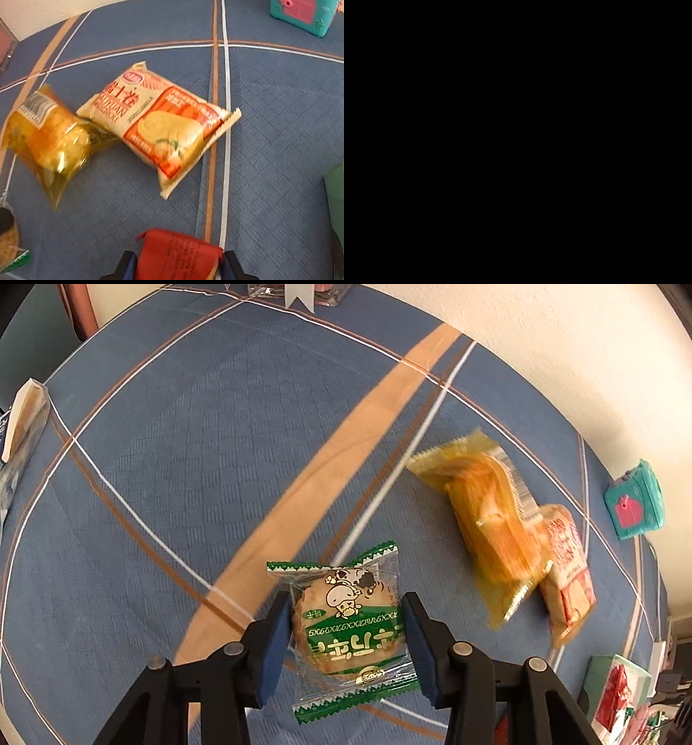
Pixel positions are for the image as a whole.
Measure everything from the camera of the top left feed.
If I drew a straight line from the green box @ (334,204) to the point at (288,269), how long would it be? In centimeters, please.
I'd say 4.9 centimeters.
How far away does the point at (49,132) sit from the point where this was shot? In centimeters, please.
Maybe 13.6 centimeters.
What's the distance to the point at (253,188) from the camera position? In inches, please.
Roughly 5.1 inches.
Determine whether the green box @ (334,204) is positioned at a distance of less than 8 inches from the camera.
yes
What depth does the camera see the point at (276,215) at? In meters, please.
Close to 0.119 meters.
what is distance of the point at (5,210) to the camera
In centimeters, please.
13.7 centimeters.
